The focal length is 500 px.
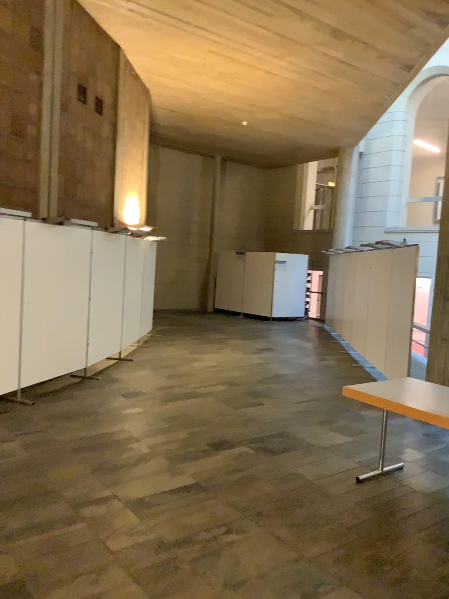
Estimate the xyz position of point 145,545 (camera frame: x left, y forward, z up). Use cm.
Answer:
(44, 280, -142)

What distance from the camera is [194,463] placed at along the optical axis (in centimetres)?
393

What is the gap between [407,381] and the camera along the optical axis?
4121 millimetres

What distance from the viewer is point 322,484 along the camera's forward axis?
12.1ft

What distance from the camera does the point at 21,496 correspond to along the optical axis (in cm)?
327

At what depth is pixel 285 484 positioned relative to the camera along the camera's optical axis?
3654 millimetres

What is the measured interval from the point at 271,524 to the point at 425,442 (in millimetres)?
2219

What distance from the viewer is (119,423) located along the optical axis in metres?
4.72

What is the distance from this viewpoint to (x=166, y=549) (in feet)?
9.08

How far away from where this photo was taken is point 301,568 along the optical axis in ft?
8.78

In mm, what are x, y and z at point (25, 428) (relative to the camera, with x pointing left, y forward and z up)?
(1771, 4441, -1210)

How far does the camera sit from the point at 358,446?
4.43 m

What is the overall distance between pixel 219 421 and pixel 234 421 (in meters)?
0.14

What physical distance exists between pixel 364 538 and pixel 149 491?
4.72 ft

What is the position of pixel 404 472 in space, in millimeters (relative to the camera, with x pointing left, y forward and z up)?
(-1459, 4000, -1448)
